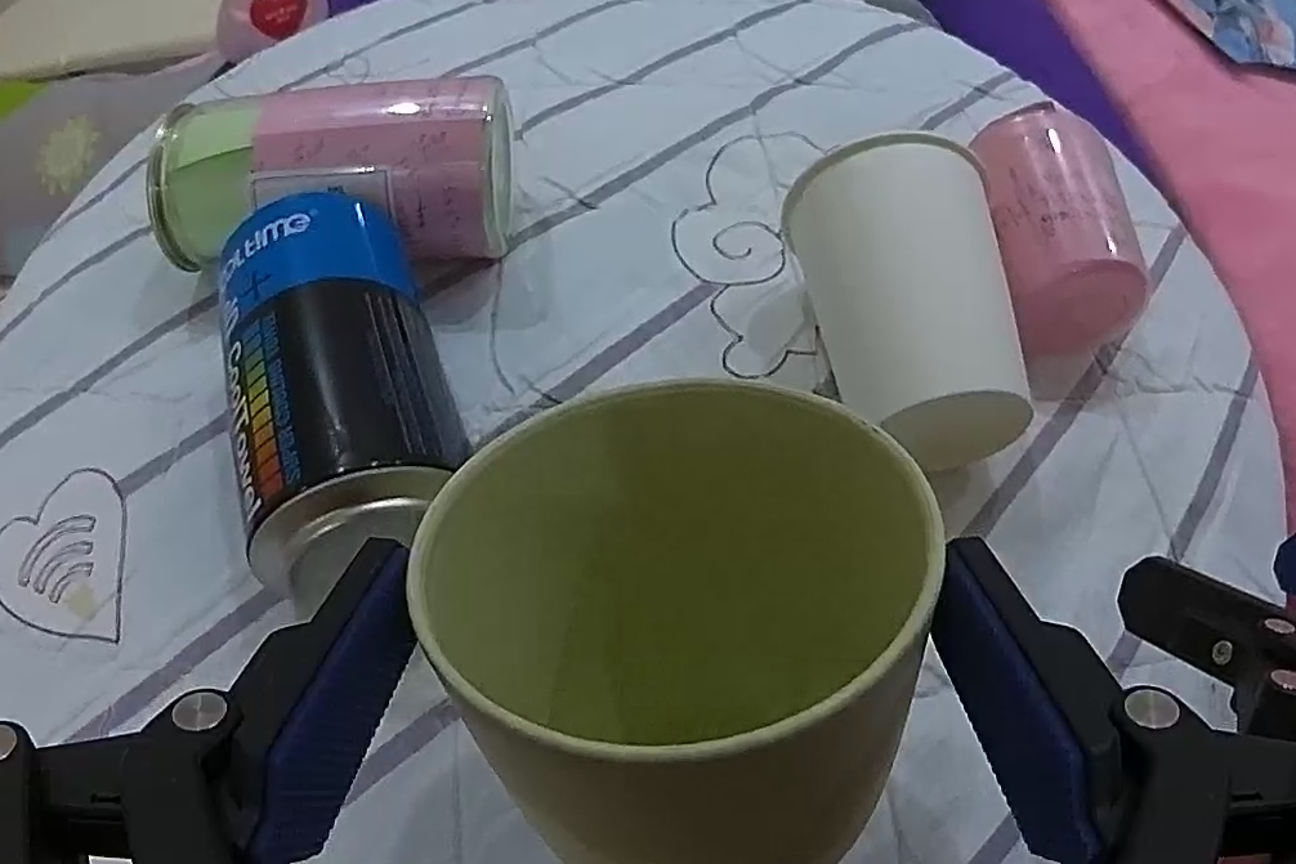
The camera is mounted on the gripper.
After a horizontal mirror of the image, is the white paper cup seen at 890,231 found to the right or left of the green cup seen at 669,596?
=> Left
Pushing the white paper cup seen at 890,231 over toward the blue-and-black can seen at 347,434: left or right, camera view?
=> Left
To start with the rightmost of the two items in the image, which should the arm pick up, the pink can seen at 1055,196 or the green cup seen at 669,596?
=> The pink can
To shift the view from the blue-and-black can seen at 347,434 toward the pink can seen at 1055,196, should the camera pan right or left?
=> Right
